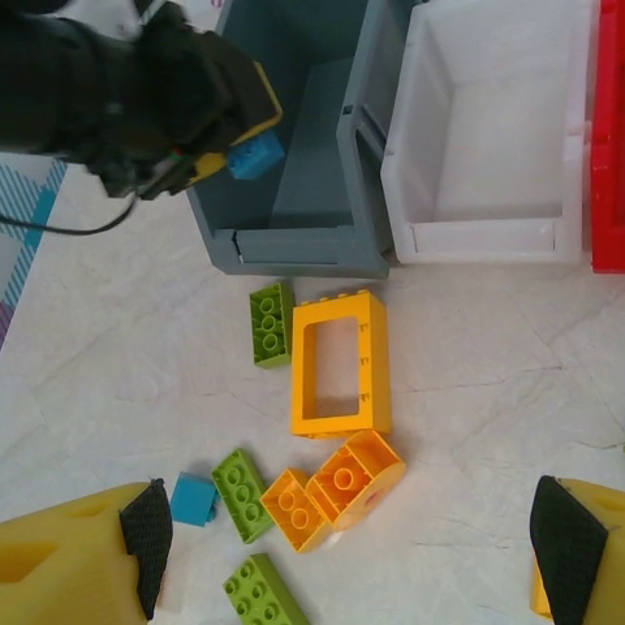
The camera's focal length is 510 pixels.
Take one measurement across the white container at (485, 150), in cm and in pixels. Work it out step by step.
Real size ≈ 12.2 cm
Edge pixels: (391, 131), (585, 131)
Size in the image = 585 - 391 = 194 px
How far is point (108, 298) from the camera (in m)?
0.549
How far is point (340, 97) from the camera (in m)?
0.481
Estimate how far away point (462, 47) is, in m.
0.380
